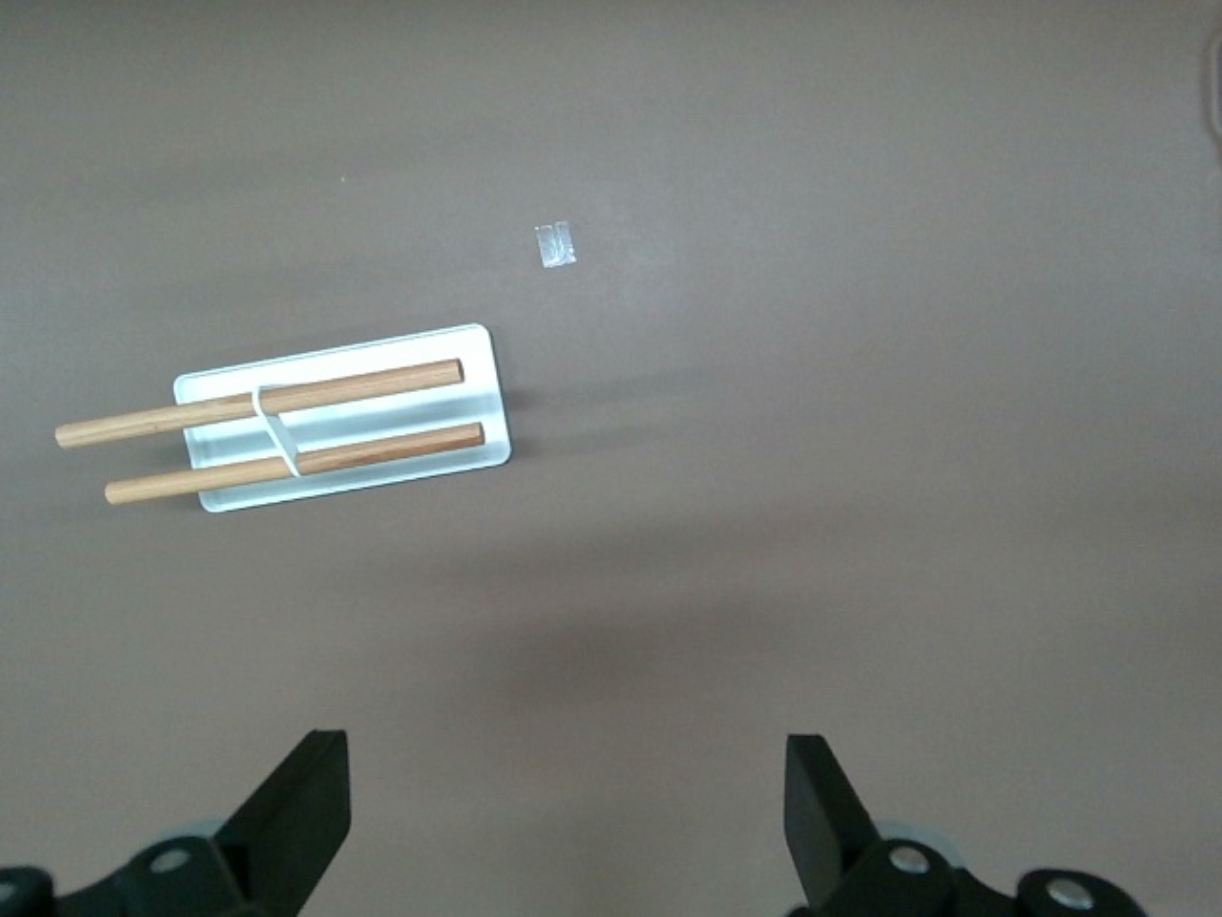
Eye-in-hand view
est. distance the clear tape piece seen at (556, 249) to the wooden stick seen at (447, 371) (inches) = 6.6
